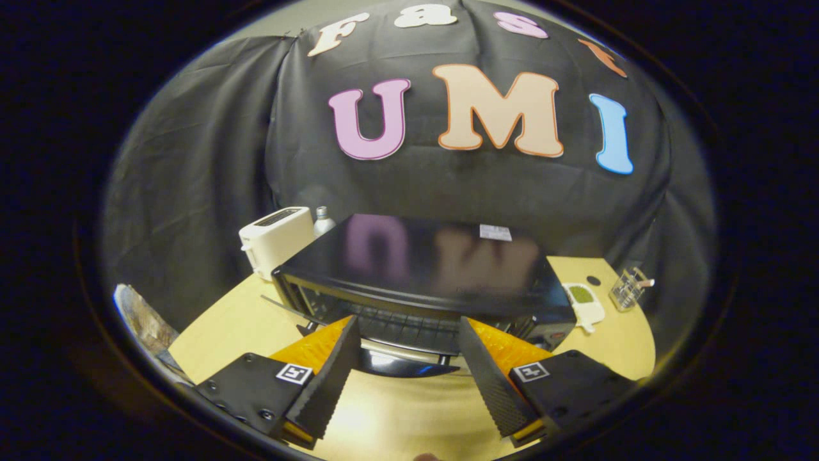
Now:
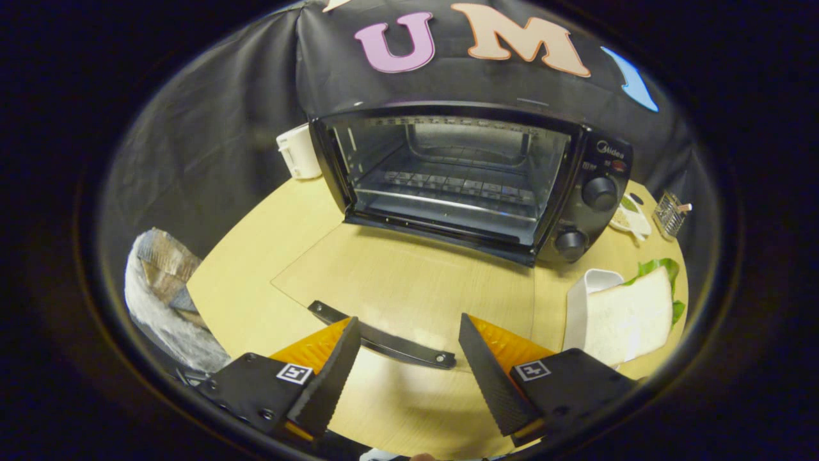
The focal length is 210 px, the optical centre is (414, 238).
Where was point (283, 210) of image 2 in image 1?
[248, 314]
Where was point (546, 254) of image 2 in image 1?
hidden
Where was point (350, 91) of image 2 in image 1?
[317, 173]
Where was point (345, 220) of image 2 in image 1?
hidden
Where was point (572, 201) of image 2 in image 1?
hidden
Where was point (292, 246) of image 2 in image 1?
hidden
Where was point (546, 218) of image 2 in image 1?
hidden
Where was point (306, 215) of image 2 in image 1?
[272, 329]
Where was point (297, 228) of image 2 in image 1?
[265, 343]
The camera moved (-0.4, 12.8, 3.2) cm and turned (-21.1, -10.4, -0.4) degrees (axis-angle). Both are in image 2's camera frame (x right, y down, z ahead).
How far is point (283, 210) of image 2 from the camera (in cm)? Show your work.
Same point in image 1: (248, 314)
Lens distortion: too large to triangulate
Depth by eye ≈ 42.2 cm
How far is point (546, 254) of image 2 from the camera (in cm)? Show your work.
Same point in image 1: hidden, so can't triangulate
Depth by eye ≈ 22.0 cm
